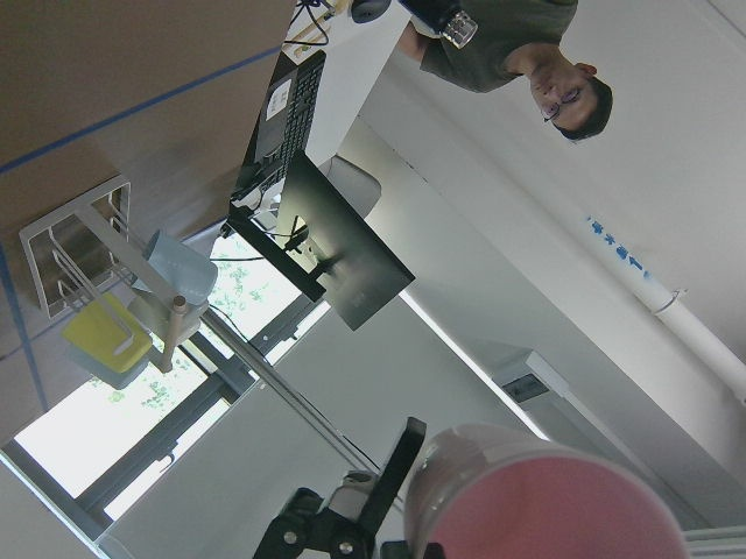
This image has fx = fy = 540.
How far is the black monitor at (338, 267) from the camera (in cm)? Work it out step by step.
Real size ~ 31.2 cm
Endpoints: (280, 203), (377, 310)
Apparent size = sqrt((377 - 280)**2 + (310 - 203)**2) = 144 px
Depth = focal length * real size / apparent size = 540 * 31.2 / 144 = 117.0 cm
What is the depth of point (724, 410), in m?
2.464
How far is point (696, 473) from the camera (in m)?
2.448
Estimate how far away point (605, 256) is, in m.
2.440
